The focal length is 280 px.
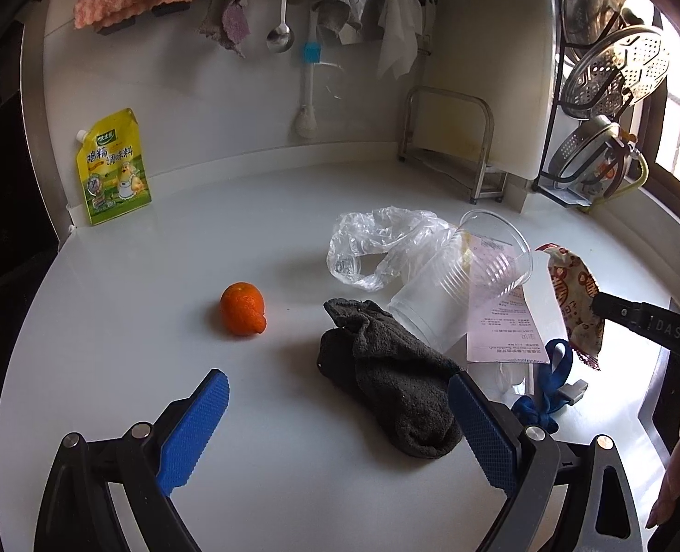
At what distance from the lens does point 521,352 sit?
141 millimetres

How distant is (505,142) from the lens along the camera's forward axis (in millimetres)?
317

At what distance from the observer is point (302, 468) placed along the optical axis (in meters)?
0.13

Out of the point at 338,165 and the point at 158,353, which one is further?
the point at 338,165

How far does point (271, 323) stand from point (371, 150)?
44.5 centimetres

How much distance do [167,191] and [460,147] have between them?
49.1cm

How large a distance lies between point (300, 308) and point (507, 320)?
157 millimetres

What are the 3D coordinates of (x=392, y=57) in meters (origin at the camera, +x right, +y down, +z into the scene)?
(0.085, -0.357, 0.352)

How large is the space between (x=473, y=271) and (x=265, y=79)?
43.4cm

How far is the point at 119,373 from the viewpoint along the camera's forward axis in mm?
157

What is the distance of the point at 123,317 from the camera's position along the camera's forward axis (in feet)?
0.66

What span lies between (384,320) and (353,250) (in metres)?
0.08

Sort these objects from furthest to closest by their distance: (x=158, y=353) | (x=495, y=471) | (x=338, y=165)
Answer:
(x=338, y=165) > (x=158, y=353) > (x=495, y=471)

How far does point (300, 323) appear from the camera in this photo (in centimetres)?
20.8

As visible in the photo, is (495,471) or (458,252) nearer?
(495,471)

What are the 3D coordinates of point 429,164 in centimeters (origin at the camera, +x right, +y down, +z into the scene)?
(16.1, -20.4, 46.9)

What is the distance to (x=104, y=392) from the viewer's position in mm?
142

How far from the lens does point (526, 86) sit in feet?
0.85

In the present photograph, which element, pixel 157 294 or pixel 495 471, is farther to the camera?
pixel 157 294

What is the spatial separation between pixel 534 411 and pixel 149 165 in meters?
0.57

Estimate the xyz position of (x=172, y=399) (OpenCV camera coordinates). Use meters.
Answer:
(-0.111, 0.080, 0.149)

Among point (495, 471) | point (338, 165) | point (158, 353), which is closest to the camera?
point (495, 471)

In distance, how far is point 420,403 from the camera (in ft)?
0.43
